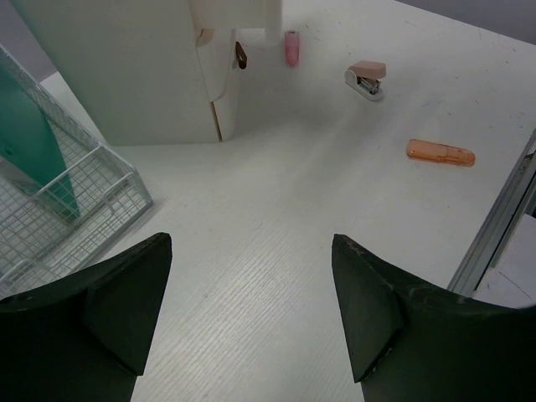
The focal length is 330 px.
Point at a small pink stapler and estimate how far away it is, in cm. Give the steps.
Pixel: (363, 75)
Edge pixels: (345, 77), (380, 82)
Size in the image = sqrt((380 - 345)^2 + (82 - 77)^2) = 35 px
Physical size ≈ 5.6 cm
Distance from the camera = focal length * physical size / size in the image = 330 * 5.6 / 35 = 52.8 cm
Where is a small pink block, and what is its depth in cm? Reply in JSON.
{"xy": [291, 35], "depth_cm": 57.6}
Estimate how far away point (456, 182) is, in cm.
42.0
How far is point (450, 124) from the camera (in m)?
0.469
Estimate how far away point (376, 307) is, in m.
0.090
